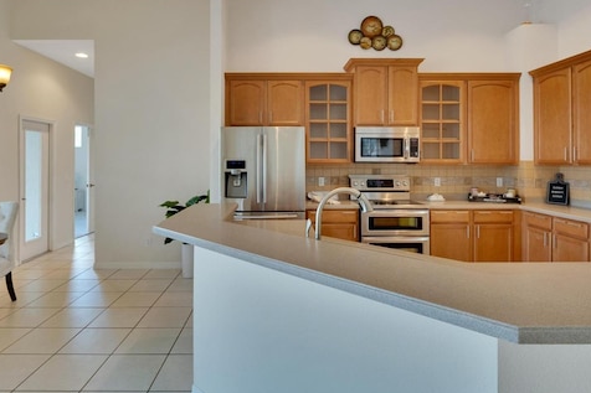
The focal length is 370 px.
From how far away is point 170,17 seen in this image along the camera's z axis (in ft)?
14.9

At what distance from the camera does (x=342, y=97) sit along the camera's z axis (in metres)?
4.53

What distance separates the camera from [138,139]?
4668 mm

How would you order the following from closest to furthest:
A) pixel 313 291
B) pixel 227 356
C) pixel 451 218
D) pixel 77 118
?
pixel 313 291 → pixel 227 356 → pixel 451 218 → pixel 77 118

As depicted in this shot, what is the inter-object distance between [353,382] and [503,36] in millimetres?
4953

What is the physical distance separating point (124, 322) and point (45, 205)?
3321 millimetres

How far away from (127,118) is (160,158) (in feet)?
2.18

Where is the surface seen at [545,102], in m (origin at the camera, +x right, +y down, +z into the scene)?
(2.76, -1.06, 4.21)

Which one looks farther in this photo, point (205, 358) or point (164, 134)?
point (164, 134)

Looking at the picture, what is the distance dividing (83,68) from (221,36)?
3.37m

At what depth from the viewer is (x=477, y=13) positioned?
15.5 ft

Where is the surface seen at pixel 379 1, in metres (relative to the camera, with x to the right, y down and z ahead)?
(1.07, -2.51, 4.70)

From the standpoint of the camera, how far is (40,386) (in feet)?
7.61

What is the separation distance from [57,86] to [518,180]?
21.9 ft

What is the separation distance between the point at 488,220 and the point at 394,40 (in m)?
2.46

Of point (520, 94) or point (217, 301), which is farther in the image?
point (520, 94)

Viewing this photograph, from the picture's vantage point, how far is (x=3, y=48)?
4.35 meters

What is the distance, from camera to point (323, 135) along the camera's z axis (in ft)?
15.0

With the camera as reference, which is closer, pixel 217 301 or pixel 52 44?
pixel 217 301

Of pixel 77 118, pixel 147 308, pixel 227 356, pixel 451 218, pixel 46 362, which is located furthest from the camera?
pixel 77 118

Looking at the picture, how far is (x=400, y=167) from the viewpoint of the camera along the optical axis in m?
4.81

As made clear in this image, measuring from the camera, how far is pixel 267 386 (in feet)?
5.65

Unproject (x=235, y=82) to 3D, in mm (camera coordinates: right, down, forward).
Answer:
(-732, -1383, 4390)
